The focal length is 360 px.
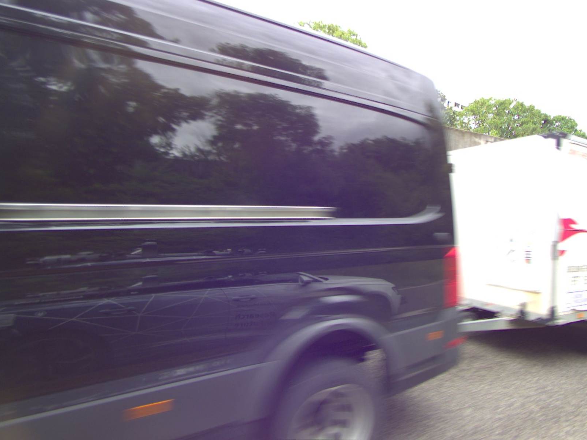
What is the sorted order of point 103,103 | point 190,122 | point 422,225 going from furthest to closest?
point 422,225, point 190,122, point 103,103

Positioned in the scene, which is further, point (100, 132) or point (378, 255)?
point (378, 255)

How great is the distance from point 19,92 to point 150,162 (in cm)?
51

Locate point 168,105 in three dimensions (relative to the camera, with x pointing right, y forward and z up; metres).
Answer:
(-0.57, 1.70, 0.50)

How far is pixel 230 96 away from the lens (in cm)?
180

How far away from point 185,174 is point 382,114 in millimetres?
1257

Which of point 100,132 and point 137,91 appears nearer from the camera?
point 100,132

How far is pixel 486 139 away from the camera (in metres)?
2.89

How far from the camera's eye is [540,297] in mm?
4287

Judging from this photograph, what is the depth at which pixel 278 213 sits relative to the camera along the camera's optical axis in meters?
1.89

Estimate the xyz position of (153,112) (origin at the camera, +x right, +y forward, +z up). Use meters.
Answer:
(-0.61, 1.62, 0.45)

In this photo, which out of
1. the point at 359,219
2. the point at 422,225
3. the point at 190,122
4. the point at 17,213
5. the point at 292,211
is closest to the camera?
the point at 17,213

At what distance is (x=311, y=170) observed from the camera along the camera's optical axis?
79.2 inches

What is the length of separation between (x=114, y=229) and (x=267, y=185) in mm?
716

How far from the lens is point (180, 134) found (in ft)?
5.73

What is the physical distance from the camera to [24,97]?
4.97 feet

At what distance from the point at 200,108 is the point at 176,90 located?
12 centimetres

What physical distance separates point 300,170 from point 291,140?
17 centimetres

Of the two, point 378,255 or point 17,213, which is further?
point 378,255

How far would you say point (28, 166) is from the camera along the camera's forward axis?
4.69ft

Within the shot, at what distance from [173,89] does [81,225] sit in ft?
2.29

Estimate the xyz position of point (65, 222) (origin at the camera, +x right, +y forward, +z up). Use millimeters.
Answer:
(-901, 1501, -8)

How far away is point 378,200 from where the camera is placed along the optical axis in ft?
7.15
